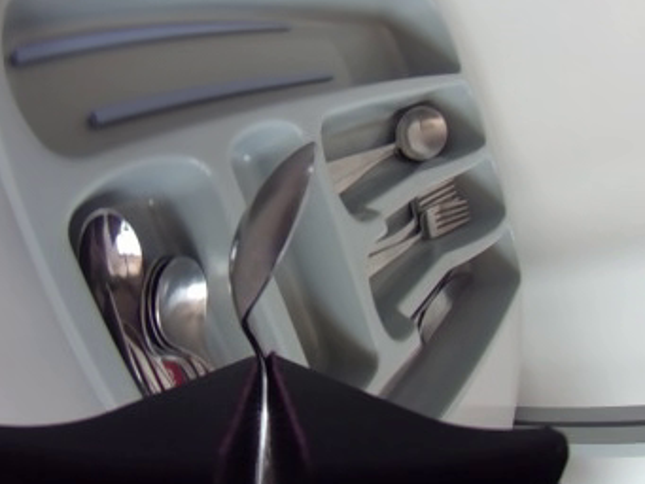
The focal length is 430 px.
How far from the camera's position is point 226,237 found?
0.157 m

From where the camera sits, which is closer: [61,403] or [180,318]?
[61,403]

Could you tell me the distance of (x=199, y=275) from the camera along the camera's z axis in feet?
0.545

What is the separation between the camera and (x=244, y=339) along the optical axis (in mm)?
173

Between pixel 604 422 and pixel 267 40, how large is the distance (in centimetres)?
59.2

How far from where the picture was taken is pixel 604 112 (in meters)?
0.513

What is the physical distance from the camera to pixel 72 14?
13.8 cm

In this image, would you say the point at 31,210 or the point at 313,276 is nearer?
the point at 31,210

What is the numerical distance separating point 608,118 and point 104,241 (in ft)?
2.141

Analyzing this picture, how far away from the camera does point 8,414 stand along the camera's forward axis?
4.48 inches

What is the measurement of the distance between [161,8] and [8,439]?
0.201 m

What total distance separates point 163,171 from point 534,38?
0.603 m

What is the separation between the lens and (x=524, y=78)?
565 millimetres

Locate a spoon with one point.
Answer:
[271,218]

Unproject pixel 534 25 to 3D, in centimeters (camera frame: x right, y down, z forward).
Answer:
(31.9, -31.4, 51.9)

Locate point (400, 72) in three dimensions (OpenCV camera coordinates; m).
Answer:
(0.072, -0.151, 0.362)

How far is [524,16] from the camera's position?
52.0 cm

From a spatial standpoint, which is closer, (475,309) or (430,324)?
(430,324)
